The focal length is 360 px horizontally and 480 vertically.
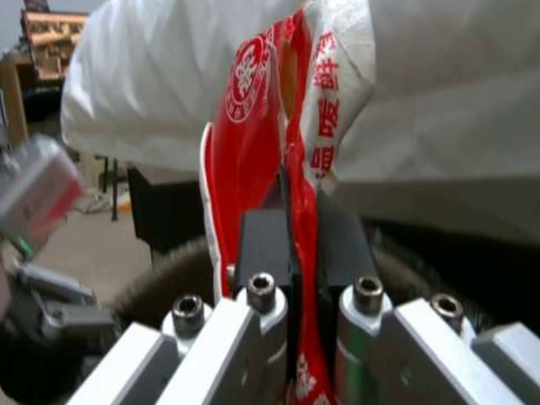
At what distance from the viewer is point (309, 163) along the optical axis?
4.61 inches

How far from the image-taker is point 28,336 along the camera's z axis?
0.17 meters

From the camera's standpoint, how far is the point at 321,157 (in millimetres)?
118

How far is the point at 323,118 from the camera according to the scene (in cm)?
11.6
